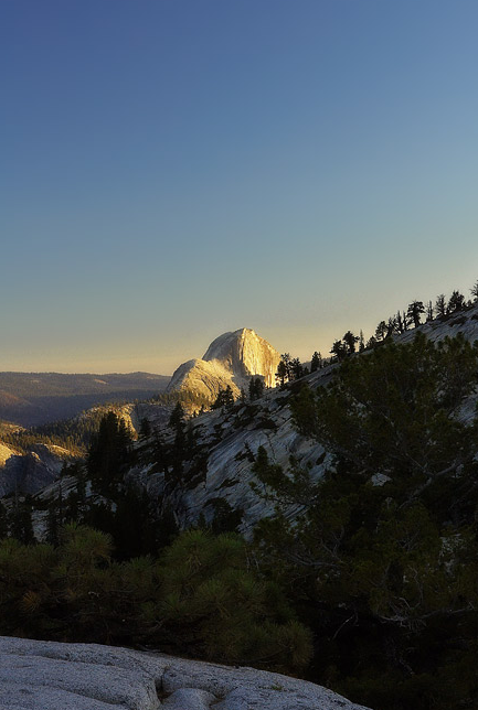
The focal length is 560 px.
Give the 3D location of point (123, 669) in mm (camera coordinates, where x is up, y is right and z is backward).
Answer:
(-5912, -2168, -10307)

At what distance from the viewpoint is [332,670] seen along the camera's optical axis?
16.1 metres

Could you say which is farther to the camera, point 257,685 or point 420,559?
point 420,559

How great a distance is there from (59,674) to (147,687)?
1547 mm

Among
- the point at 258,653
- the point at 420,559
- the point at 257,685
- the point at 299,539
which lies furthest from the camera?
the point at 299,539

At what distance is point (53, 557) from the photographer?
535 inches

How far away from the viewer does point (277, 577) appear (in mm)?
18494

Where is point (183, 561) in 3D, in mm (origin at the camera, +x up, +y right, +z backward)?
(-4932, -1309, -13141)

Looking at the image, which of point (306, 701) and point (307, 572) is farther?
point (307, 572)

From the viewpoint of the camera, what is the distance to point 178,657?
12.8 meters

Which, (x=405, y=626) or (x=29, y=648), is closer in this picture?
(x=29, y=648)

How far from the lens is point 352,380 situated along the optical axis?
19660 mm

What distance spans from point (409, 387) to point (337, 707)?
39.9 feet

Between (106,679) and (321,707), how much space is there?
3.71 metres

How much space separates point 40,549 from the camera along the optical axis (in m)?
13.6

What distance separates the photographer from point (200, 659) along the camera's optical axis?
1304 centimetres

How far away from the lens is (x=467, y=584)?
15.5 meters

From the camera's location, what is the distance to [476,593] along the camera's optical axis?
1576cm

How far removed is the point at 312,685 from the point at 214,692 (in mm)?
2544

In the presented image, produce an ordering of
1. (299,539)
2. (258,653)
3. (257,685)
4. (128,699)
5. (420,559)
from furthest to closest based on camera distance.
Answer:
(299,539) → (420,559) → (258,653) → (257,685) → (128,699)

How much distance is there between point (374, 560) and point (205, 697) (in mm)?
8567

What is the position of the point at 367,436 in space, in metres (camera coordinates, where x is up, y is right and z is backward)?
(-2.87, 4.49, -19.54)

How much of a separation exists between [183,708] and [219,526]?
4162cm
